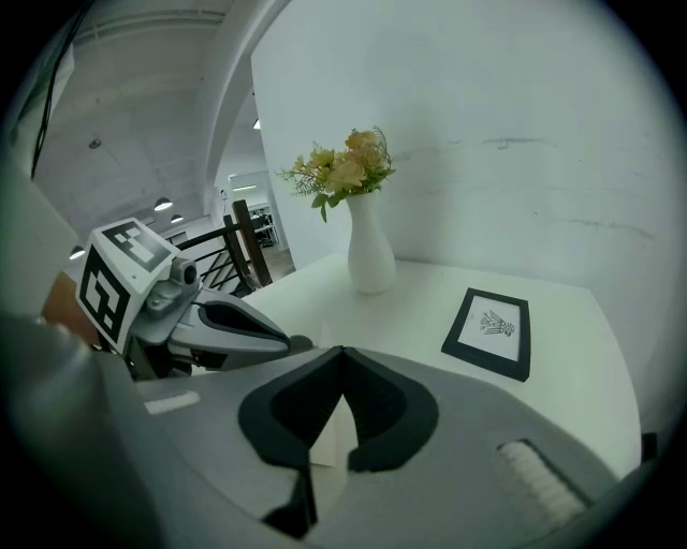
Prompt: Does the camera see the spot at pixel (250, 156) from a shorter distance than the spot at pixel (468, 306)? Reply YES or NO.
Response: NO.

Prompt: Find the distance between the spot at pixel (246, 159) and the camera. (in centimetres)
Response: 330.0

Prompt: What is the distance between the camera and the spot at pixel (307, 139) (centimetres)?
Response: 50.6

Prompt: The spot at pixel (368, 420) from the spot at pixel (432, 136), distance (centimetres)?
Response: 47.3

Prompt: If you measured from the camera, would the spot at pixel (368, 420) or the spot at pixel (240, 187) be closer?
Response: spot at pixel (368, 420)

